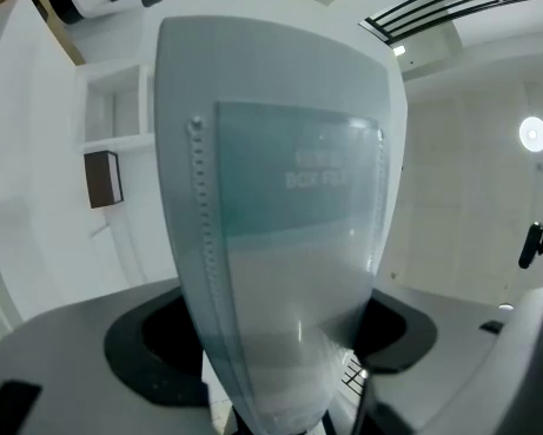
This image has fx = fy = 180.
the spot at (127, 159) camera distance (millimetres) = 573
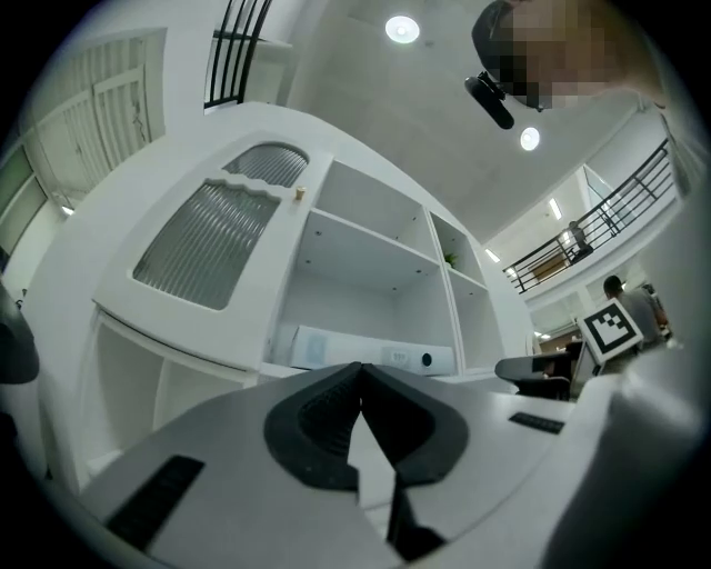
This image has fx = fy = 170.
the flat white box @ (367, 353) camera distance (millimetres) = 242
